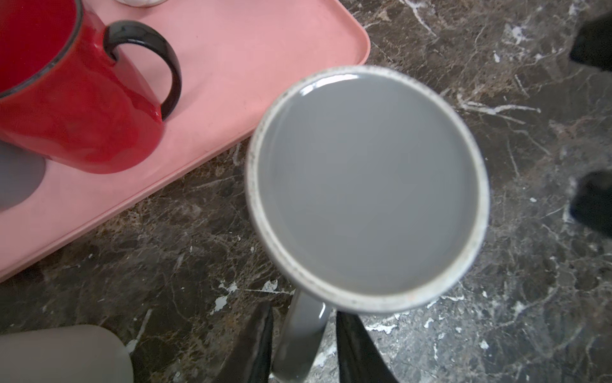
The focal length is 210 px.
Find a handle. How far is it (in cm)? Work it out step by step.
Location: (294, 369)
Edges: (281, 332), (319, 345)
Size in the image = sqrt((319 - 281)^2 + (345 - 332)^2) = 40 px
Actual size ≈ 1.6 cm
Distance = focal length * actual size / size in the image = 210 * 1.6 / 40 = 8.4 cm
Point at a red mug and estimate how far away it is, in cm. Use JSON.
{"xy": [81, 110], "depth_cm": 11.9}
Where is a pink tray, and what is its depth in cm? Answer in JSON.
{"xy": [247, 47], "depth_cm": 21.8}
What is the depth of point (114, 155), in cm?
15.5
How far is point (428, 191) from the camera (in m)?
0.07
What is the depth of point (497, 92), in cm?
21.9
